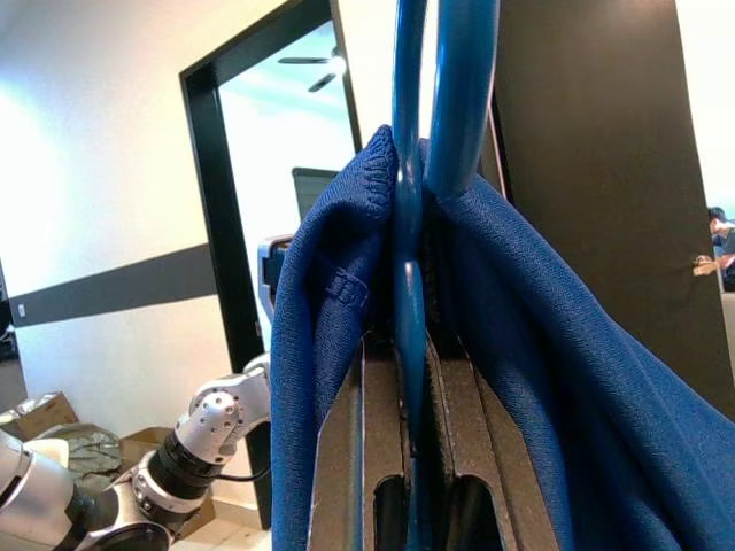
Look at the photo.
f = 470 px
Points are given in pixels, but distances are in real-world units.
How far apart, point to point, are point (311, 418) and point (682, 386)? Approx. 82 millimetres.
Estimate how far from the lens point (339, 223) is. Approx. 95 millimetres.
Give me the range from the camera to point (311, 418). Approx. 89 millimetres.
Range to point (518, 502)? Approx. 60 millimetres.
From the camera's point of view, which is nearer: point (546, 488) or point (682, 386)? Point (546, 488).
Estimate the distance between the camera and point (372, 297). Approx. 97 millimetres.
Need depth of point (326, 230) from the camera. Approx. 95 millimetres.
